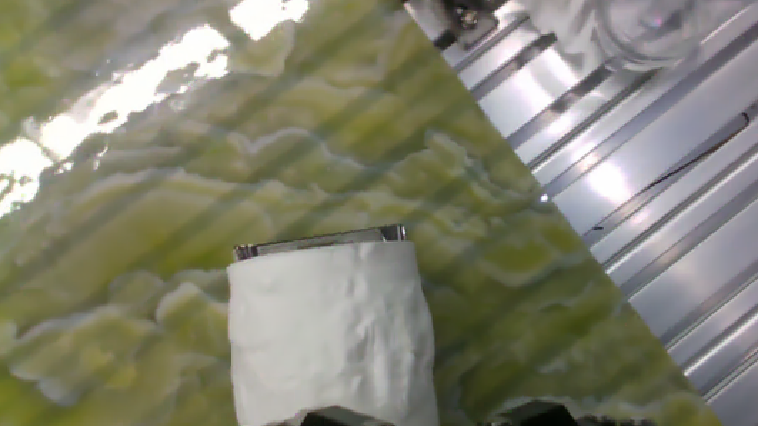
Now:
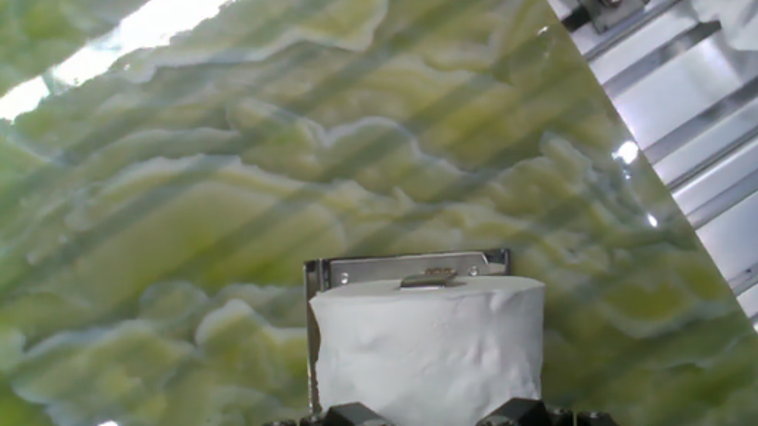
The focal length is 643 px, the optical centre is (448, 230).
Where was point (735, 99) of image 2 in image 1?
[577, 92]
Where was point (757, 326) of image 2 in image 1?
[607, 271]
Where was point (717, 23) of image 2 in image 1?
[553, 35]
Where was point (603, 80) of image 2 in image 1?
[470, 86]
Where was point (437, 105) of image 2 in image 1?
[339, 114]
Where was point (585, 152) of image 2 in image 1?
[461, 143]
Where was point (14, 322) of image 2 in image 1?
[9, 314]
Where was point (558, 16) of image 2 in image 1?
[430, 39]
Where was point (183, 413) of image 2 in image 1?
[149, 378]
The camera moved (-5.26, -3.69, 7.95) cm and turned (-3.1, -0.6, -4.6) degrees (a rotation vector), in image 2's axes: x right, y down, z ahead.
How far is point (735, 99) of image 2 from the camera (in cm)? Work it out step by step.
In image 1: (577, 92)
Lens distortion: small
With the camera's turn undone = (577, 92) rotated by (3.1, 0.6, 4.6) degrees = (598, 66)
Shift in x = 598 - 735 = -137 px
Pixels from centre = 598 - 448 = 150 px
Depth = (focal length * move right - pixels from centre * move ahead) / shift = (643 * (-5.26) - 150 * 7.95) / (-137) = (-3382.18 - 1192.5) / (-137) = -4574.68 / (-137) = 33.4 cm
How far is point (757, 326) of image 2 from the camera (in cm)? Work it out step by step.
In image 1: (607, 271)
Lens distortion: small
With the camera's turn undone = (607, 271) rotated by (3.1, 0.6, 4.6) degrees = (611, 249)
Shift in x = 611 - 757 = -146 px
Pixels from centre = 611 - 448 = 163 px
Depth = (focal length * move right - pixels from centre * move ahead) / shift = (643 * (-5.26) - 163 * 7.95) / (-146) = (-3382.18 - 1295.85) / (-146) = -4678.03 / (-146) = 32.0 cm
